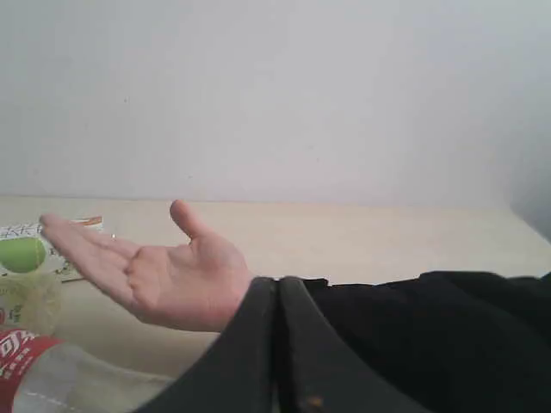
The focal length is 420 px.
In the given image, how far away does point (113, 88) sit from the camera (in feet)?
2.112

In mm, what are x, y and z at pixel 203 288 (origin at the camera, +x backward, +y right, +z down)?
(-290, -48, 68)

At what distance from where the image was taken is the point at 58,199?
0.669 meters

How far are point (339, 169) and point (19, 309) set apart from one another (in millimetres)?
494

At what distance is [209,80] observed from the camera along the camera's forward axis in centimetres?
64.3

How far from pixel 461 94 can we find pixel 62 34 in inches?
23.58

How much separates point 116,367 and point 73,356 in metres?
0.037

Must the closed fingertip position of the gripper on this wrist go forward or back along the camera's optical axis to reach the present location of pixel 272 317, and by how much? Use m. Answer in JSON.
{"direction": "back", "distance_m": 0.024}

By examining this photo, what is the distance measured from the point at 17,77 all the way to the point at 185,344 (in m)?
0.486

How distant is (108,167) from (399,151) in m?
0.479

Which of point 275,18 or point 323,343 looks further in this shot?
point 275,18

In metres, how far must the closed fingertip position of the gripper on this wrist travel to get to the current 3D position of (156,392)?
0.287

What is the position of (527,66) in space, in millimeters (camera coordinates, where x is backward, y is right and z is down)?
(-651, 385, -186)

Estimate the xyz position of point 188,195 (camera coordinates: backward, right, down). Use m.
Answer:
(-0.721, -0.144, 0.011)

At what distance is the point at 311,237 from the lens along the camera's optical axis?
0.610 m

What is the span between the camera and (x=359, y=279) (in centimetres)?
52.0

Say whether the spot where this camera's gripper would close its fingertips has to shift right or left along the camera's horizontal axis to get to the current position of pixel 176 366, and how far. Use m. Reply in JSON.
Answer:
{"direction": "left", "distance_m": 0.088}

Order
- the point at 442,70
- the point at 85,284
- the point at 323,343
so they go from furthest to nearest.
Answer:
the point at 442,70, the point at 85,284, the point at 323,343

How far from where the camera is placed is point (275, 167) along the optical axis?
706 mm

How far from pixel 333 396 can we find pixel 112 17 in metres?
0.647

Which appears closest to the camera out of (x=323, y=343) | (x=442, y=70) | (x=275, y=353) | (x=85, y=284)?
(x=323, y=343)

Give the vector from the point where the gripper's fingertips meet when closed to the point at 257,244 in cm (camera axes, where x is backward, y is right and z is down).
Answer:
(-45.7, -2.3, 4.2)

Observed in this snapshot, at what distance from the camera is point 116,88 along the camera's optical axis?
64.4cm

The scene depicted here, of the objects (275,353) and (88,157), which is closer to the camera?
(275,353)

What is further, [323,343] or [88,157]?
[88,157]

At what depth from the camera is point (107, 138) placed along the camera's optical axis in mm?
676

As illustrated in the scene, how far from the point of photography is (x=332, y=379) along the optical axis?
0.230ft
